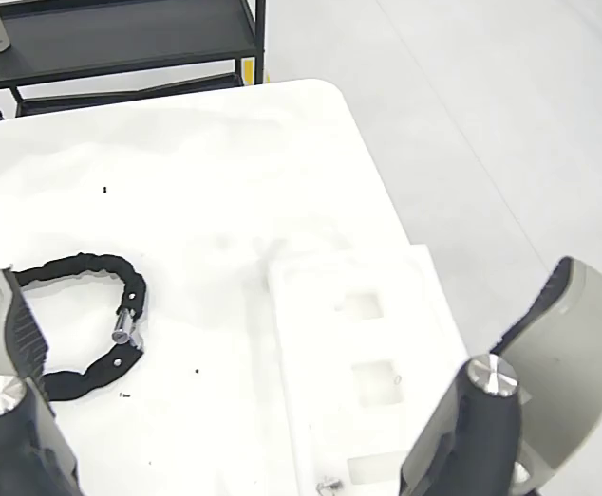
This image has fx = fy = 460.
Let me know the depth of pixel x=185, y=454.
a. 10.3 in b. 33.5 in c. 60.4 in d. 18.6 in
d. 18.6 in

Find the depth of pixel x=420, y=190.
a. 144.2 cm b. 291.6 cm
a. 144.2 cm

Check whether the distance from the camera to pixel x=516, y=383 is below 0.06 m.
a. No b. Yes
a. No

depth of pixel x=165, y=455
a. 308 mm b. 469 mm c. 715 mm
b. 469 mm

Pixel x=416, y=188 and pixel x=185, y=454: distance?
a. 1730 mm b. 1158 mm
b. 1158 mm

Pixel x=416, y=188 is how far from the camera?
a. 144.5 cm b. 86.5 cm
a. 144.5 cm

